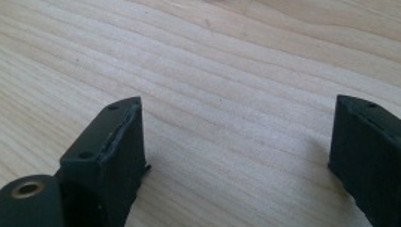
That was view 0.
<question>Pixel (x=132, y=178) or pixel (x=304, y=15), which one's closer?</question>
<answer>pixel (x=132, y=178)</answer>
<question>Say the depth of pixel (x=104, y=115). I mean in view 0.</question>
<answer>3.2 inches</answer>
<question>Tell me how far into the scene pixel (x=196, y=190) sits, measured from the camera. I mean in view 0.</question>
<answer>4.1 inches</answer>
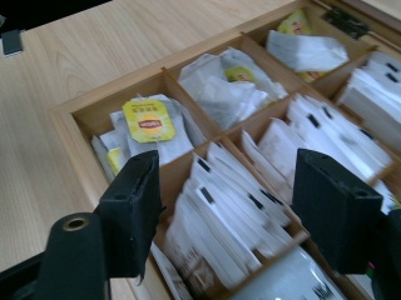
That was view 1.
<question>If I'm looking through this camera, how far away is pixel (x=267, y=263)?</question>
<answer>4.8 inches</answer>
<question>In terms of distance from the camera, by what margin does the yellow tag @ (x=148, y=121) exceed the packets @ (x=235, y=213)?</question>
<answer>1.4 inches</answer>
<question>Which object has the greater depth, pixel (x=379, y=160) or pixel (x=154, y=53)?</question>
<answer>pixel (x=154, y=53)</answer>
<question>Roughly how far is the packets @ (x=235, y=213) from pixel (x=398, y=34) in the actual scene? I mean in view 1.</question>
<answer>6.8 inches</answer>
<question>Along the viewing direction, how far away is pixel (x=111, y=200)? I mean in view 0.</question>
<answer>2.6 inches</answer>
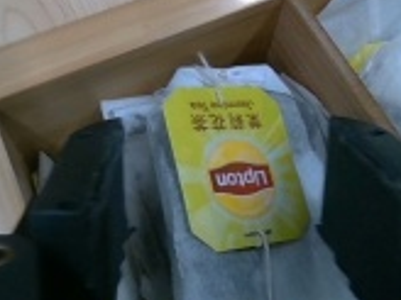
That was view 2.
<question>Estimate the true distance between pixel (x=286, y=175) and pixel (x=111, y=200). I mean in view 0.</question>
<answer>2.3 inches</answer>
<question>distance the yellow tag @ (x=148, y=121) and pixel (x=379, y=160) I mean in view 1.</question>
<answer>5.3 inches</answer>
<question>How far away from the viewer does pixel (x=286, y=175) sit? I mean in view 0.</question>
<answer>4.1 inches</answer>
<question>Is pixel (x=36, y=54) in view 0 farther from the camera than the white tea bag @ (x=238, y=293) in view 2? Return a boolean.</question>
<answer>true</answer>
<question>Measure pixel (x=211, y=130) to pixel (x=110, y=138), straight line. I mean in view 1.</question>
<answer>2.8 inches</answer>
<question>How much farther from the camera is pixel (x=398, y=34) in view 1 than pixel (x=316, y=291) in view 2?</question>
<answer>3.5 inches</answer>
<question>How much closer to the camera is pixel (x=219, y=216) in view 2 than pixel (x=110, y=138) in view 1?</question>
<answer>3.4 inches</answer>
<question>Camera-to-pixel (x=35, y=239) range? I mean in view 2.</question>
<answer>2.6 inches</answer>
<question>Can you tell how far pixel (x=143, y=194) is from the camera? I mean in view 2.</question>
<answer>3.8 inches</answer>
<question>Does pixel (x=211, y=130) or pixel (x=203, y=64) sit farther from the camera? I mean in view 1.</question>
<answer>pixel (x=203, y=64)</answer>
